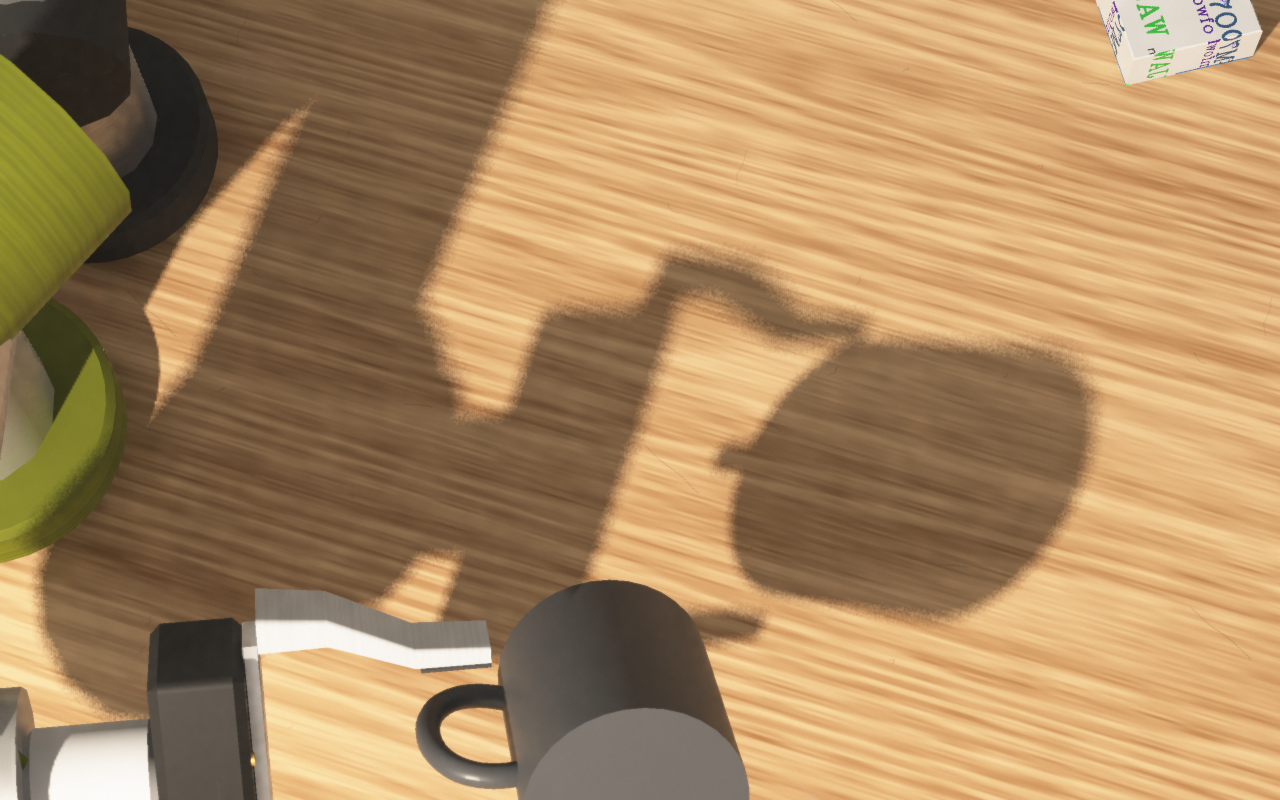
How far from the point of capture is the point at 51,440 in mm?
1255

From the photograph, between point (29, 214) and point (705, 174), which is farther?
point (705, 174)

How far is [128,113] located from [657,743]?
0.469 m

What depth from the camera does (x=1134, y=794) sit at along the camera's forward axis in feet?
3.992

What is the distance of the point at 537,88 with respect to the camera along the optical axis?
1359 mm

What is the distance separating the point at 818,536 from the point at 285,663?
0.263m

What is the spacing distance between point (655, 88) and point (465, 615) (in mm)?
298

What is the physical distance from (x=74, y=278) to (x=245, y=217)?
0.091 m

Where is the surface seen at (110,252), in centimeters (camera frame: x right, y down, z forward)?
(-26.6, -7.4, 131.5)

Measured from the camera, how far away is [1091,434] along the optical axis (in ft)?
4.208

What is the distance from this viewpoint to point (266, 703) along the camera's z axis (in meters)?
1.241

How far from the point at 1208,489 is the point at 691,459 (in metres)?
0.251

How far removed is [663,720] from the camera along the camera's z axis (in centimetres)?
97.8

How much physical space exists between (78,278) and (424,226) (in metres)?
0.177

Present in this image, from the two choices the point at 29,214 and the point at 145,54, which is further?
the point at 145,54

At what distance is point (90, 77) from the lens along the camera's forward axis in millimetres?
1174

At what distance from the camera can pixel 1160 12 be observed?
1336 mm

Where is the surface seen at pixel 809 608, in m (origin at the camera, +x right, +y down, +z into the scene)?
(0.081, 0.100, 1.253)

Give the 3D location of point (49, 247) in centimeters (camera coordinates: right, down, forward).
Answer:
(-21.0, -5.4, 93.1)

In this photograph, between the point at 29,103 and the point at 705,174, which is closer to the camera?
the point at 29,103

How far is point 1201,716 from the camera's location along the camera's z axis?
1.230 meters
